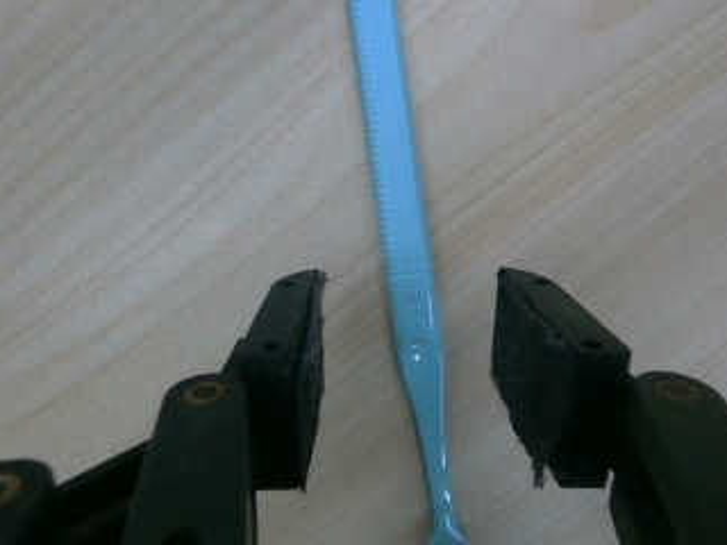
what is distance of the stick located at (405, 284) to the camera 131 millimeters
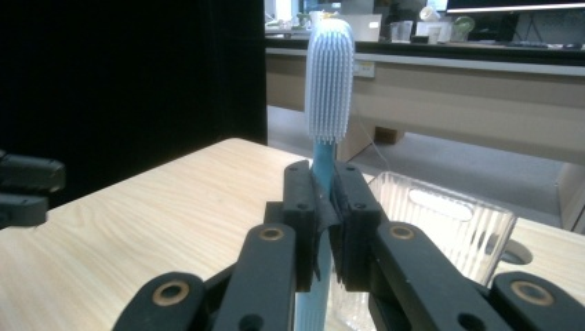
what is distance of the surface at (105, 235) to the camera 384 millimeters
